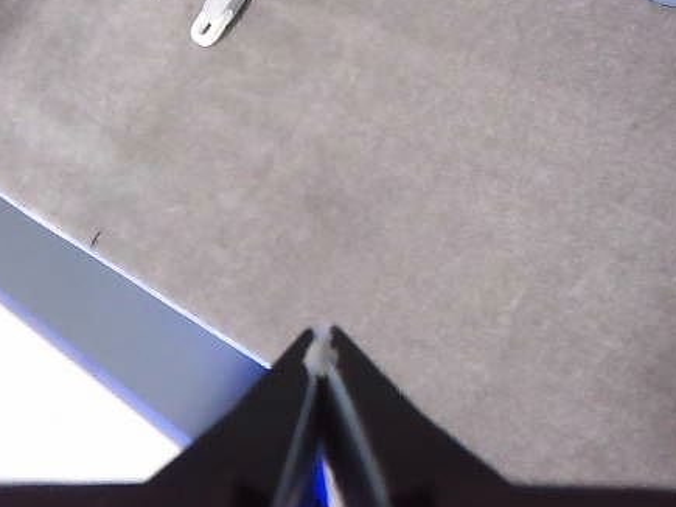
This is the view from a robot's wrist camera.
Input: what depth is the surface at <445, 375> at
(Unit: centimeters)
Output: 30 centimeters.
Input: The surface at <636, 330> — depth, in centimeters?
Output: 28 centimeters.
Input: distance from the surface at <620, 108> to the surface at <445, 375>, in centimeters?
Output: 14 centimeters.
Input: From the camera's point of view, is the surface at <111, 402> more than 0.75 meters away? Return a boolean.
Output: False
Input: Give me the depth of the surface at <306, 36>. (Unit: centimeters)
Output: 37 centimeters.
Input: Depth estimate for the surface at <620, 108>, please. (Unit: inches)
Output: 12 inches.
